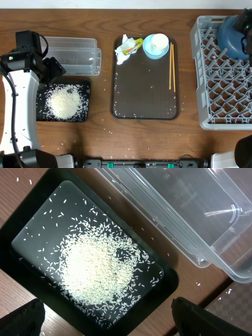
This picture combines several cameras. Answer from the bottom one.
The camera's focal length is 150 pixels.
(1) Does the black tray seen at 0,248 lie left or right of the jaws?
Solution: Left.
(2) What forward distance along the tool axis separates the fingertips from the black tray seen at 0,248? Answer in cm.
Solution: Looks like 16.0 centimeters.
